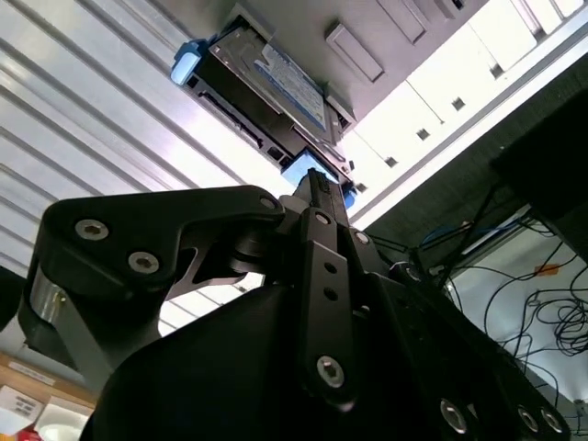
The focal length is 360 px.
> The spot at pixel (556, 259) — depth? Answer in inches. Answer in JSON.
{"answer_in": 51.0}
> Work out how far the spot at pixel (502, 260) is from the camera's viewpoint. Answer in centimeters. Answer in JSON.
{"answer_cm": 129.2}
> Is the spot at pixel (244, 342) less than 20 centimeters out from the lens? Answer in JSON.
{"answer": true}
